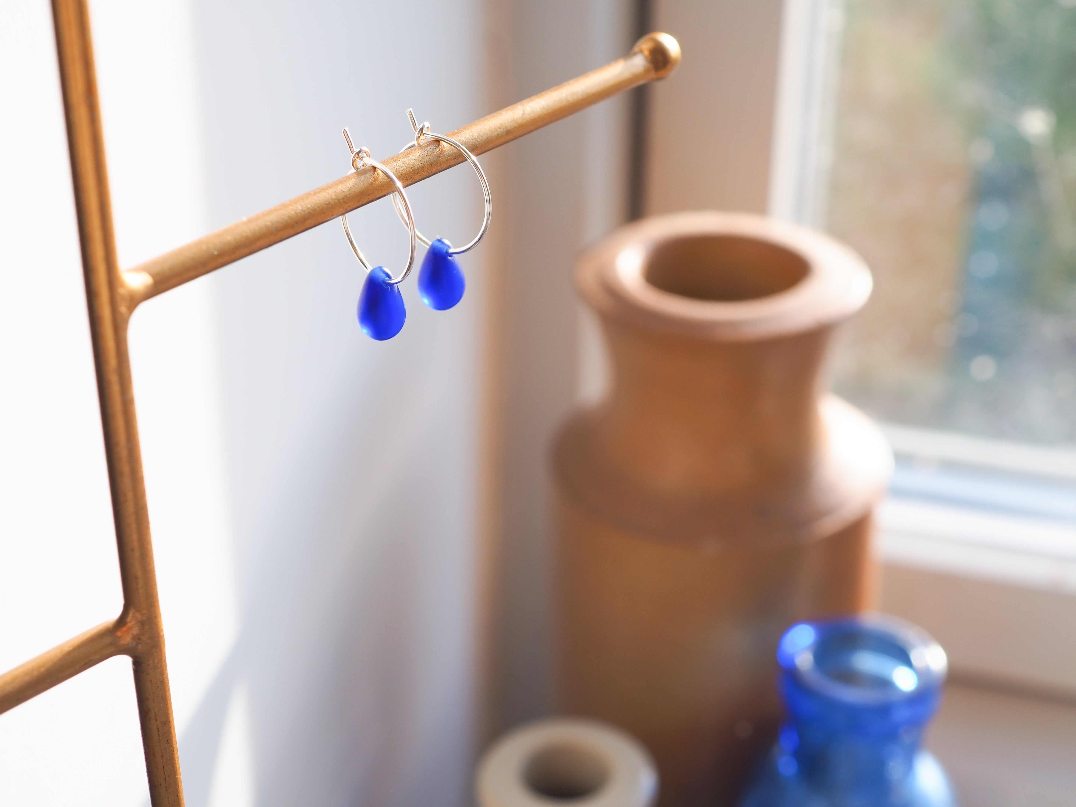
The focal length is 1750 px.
Nearer to camera: the vase rim at column 721, row 237, or the silver hoop earring at column 377, row 277?
Of the two, the vase rim at column 721, row 237 and the silver hoop earring at column 377, row 277, the one nearest the camera is the silver hoop earring.
distance camera the horizontal gold bar at column 404, row 167
The horizontal gold bar at column 404, row 167 appears at a camera distance of 22.9 cm.
How long is the vase rim at column 721, row 237 in reality?
From one end to the other, the vase rim at column 721, row 237 is roughly 6.8 cm.
